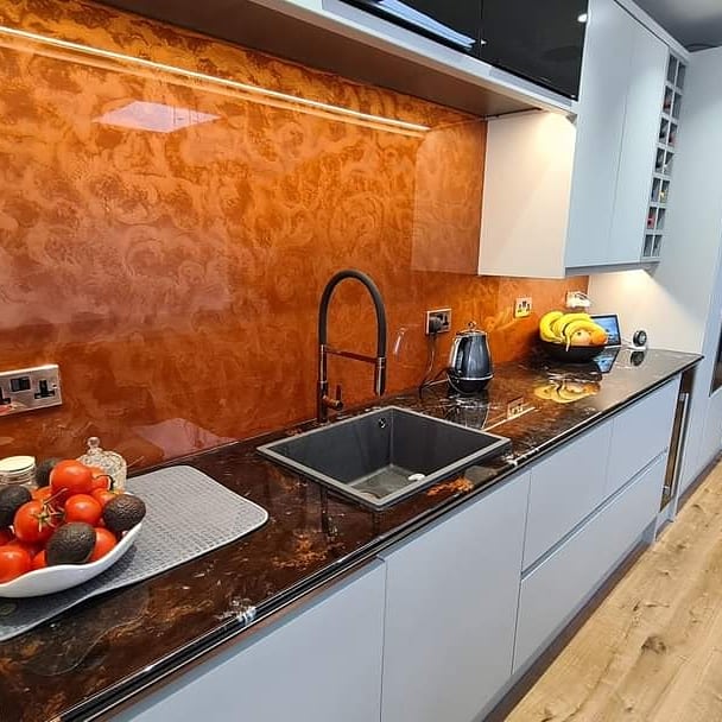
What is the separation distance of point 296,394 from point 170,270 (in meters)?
0.53

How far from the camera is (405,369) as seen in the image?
2.01 metres

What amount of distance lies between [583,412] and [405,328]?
2.18ft

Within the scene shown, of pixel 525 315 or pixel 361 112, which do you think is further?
pixel 525 315

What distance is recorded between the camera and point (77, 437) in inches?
46.6

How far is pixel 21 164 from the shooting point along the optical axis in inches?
41.0

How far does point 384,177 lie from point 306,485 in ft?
3.44

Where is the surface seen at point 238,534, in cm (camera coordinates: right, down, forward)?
(-23, 33, 102)

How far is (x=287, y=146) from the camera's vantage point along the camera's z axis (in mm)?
1478

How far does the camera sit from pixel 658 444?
240cm

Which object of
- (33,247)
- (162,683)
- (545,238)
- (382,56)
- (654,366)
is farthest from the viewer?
(654,366)

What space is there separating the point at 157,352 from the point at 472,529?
0.85 m

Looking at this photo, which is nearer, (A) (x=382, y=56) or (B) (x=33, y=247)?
(B) (x=33, y=247)

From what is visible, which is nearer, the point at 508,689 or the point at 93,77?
the point at 93,77

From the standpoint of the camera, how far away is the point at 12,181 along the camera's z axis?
1033 mm

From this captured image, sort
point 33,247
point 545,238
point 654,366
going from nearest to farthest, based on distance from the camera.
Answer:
point 33,247, point 545,238, point 654,366

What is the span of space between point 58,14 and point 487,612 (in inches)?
64.9

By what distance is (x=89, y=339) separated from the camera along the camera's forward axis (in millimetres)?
1176

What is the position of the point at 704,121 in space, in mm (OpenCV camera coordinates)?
(1655, -1152, 2623)

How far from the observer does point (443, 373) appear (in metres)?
2.17

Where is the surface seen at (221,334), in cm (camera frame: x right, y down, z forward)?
(-36, -7, 141)

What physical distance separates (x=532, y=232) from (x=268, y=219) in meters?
1.08

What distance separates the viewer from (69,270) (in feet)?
3.69
